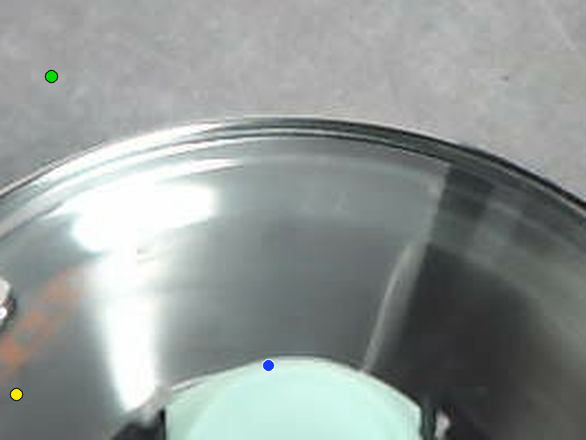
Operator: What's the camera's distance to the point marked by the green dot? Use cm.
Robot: 37.1 centimetres
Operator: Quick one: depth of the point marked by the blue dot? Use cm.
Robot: 11.3 centimetres
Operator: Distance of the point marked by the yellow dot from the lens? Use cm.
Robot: 15.9 centimetres
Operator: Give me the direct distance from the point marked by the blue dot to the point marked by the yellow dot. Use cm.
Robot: 6.3 centimetres
